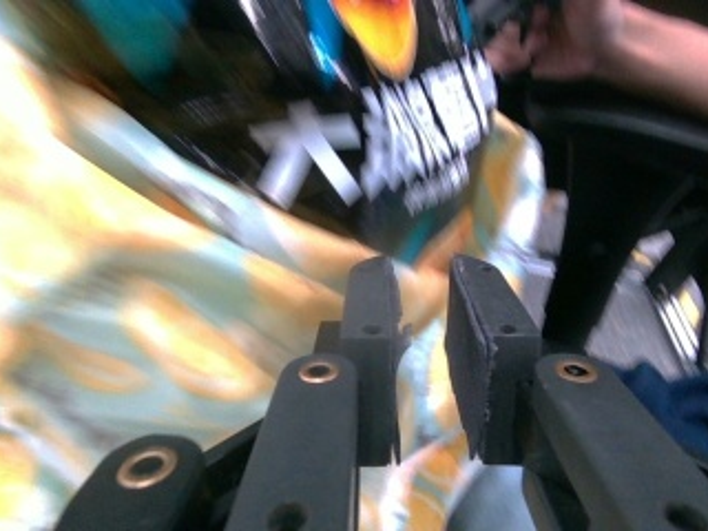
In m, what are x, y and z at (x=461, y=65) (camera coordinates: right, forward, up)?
(0.034, 0.150, 0.063)

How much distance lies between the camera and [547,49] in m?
0.334

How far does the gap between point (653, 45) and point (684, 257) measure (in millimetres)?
1221

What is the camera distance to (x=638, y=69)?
34.2cm

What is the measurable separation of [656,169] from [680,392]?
187 millimetres

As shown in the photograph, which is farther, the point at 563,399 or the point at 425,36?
the point at 425,36

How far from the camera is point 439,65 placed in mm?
142

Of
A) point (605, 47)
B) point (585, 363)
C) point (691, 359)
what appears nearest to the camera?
point (585, 363)

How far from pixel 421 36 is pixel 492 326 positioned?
0.313 ft

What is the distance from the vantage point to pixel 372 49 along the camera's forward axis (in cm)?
12.3

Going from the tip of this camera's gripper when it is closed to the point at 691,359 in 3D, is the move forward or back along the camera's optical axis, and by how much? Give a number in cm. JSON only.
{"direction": "forward", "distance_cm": 110.8}

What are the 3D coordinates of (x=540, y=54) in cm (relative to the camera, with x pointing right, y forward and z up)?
(13.4, 33.7, 15.2)

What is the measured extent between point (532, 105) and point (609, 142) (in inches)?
2.66

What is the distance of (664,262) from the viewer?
1.382 meters

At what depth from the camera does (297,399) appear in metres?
0.064

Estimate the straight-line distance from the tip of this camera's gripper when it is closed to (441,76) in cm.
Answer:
7.2

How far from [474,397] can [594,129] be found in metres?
0.352

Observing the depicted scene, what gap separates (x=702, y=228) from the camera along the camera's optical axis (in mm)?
1220

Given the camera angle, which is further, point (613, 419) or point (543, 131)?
point (543, 131)

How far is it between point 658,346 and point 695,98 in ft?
3.762

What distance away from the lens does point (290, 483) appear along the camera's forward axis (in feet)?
0.168

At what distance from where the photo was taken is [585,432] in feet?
0.182

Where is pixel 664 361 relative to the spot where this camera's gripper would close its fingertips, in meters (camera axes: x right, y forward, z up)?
(0.814, 1.123, -0.249)

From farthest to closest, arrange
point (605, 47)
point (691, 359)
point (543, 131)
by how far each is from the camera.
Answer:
point (691, 359), point (543, 131), point (605, 47)

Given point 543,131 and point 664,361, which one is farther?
point 664,361

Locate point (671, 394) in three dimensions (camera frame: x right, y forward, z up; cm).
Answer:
(21.1, 30.8, -8.6)

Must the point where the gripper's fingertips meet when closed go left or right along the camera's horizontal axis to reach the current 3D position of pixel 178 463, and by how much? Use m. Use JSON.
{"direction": "left", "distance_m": 0.035}
